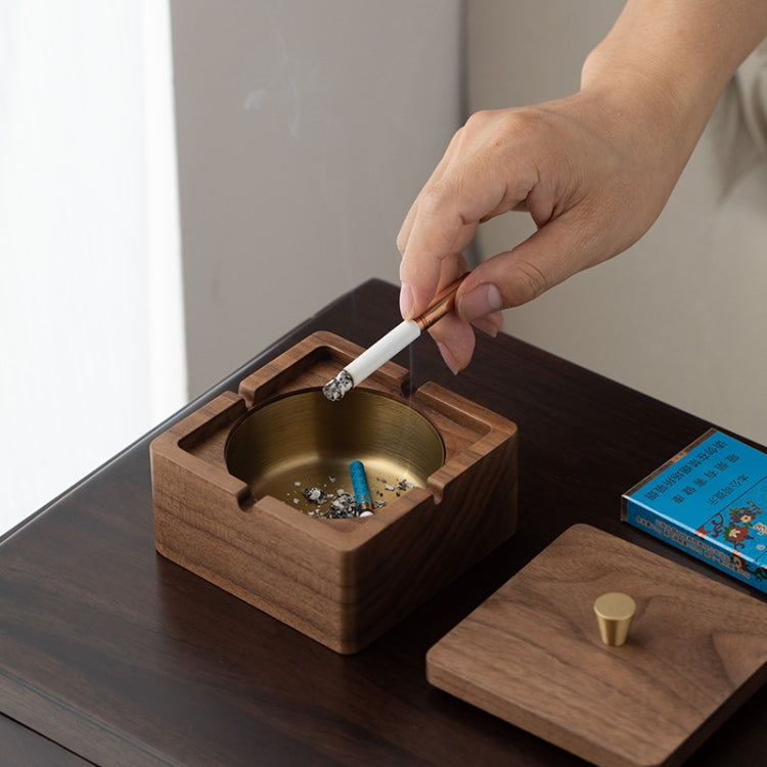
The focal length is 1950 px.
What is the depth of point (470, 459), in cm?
71.8
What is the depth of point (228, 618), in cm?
72.7
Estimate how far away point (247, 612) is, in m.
0.73
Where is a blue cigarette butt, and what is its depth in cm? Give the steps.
Location: (360, 485)
Opposite edges: (354, 461), (366, 510)
Size in the image = sqrt((366 - 354)**2 + (510 - 461)**2) = 50 px
Physical size ~ 2.0 cm
Depth = focal length * physical size / size in the image = 1950 * 2.0 / 50 = 78.0 cm
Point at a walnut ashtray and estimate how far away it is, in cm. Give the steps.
Location: (304, 461)
Opposite edges: (153, 495), (515, 489)
Size in the image = sqrt((515 - 153)**2 + (495 - 489)**2) = 362 px
Physical size ~ 13.6 cm
Depth = focal length * physical size / size in the image = 1950 * 13.6 / 362 = 73.3 cm
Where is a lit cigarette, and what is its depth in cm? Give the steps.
Location: (391, 344)
Opposite edges: (325, 396), (466, 275)
Size in the image = sqrt((466 - 325)**2 + (396 - 275)**2) = 186 px
Physical size ~ 7.1 cm
Depth = focal length * physical size / size in the image = 1950 * 7.1 / 186 = 74.4 cm
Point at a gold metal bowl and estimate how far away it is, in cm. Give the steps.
Location: (329, 448)
Opposite edges: (225, 452), (442, 444)
Size in the image = sqrt((442 - 225)**2 + (452 - 444)**2) = 217 px
Physical size ~ 8.6 cm
Depth = focal length * physical size / size in the image = 1950 * 8.6 / 217 = 77.3 cm
